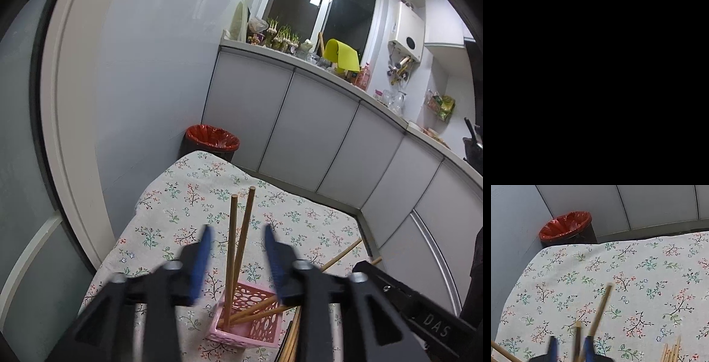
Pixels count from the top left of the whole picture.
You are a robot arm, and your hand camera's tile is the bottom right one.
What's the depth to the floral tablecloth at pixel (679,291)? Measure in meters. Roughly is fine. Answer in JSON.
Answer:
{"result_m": 0.35}
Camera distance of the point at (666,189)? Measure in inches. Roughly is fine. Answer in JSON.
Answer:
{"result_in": 33}
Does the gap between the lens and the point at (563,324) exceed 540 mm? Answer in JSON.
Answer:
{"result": false}
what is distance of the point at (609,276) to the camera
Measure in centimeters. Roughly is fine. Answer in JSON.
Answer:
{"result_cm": 44}
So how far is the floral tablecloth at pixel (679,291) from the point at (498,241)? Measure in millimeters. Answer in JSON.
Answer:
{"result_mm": 605}
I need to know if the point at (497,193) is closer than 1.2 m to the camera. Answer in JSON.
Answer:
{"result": true}
